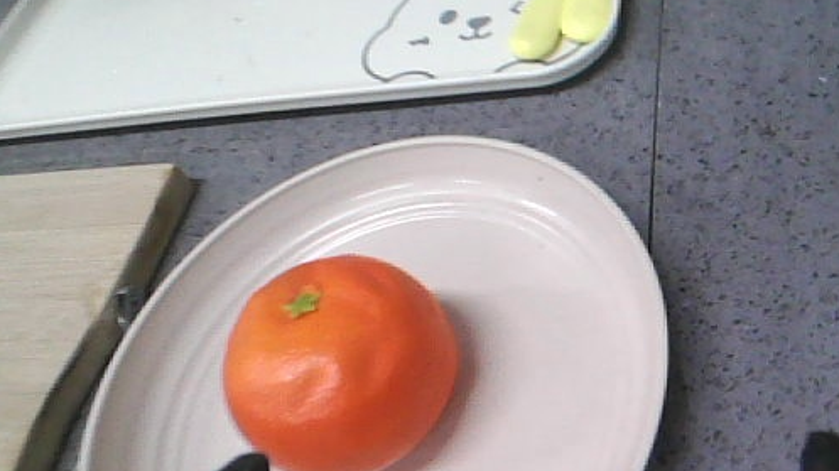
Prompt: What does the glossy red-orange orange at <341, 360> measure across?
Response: ~6.9 cm

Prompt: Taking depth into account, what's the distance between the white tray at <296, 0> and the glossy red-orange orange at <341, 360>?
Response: ~28.8 cm

